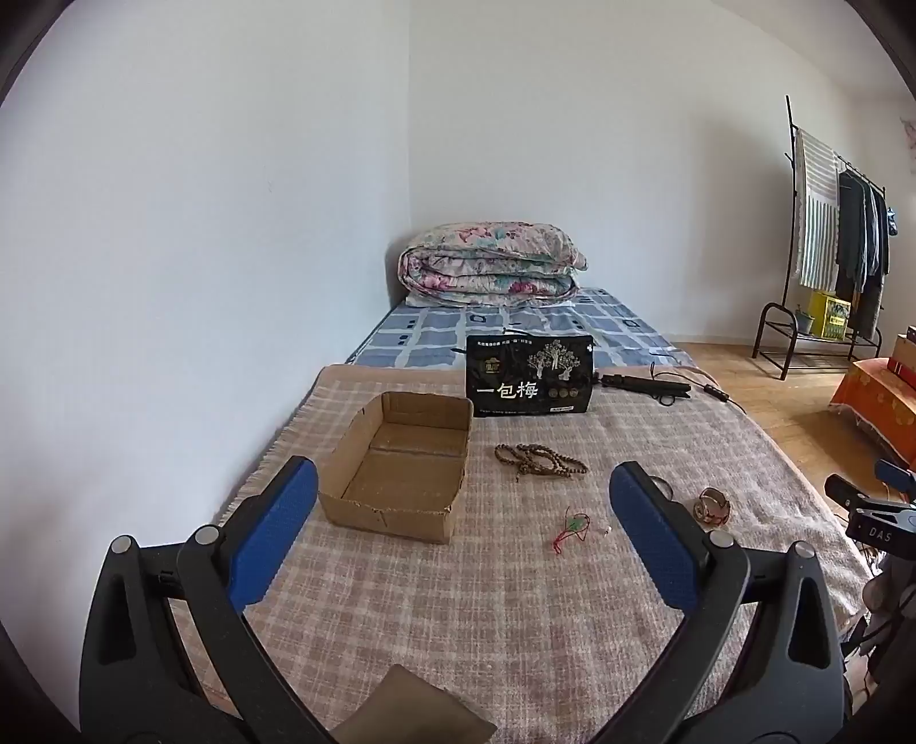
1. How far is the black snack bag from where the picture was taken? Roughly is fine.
63 cm
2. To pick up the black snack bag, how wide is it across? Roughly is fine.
15 cm
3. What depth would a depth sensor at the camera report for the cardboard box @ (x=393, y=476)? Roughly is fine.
49 cm
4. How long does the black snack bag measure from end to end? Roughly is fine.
24 cm
